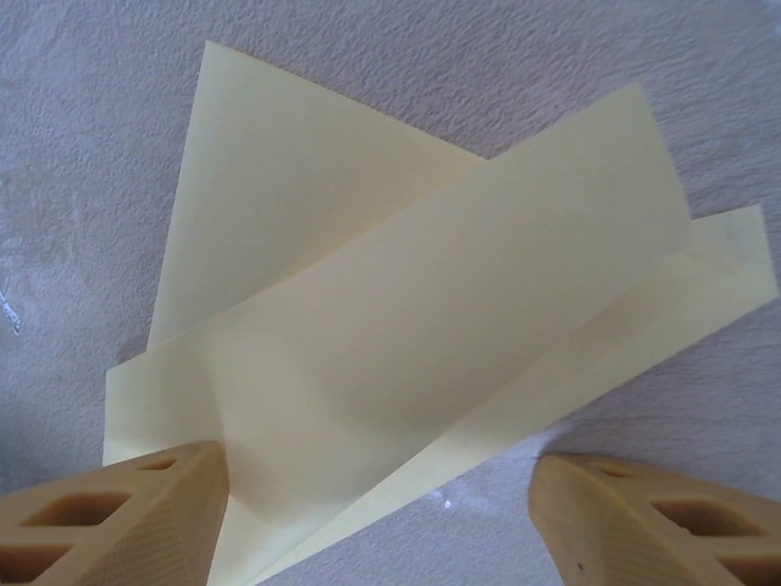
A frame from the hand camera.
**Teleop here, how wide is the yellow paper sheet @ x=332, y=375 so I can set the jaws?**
Roughly 3.5 cm.

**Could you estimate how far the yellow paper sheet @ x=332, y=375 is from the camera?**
Roughly 8.4 cm.

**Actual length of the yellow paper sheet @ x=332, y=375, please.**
Roughly 8.9 cm.

